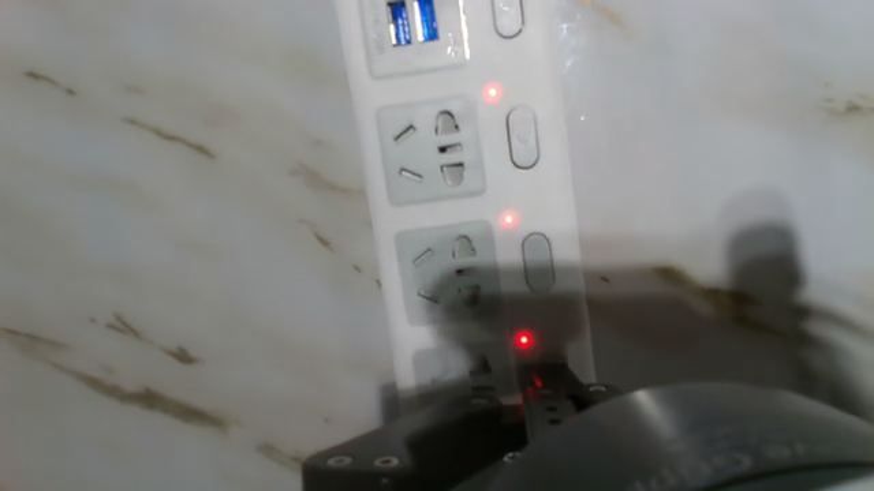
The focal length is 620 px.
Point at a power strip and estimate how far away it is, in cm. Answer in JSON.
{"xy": [454, 59], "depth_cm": 20.6}
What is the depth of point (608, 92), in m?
0.228
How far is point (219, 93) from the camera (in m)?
0.239
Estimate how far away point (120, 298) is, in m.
0.253
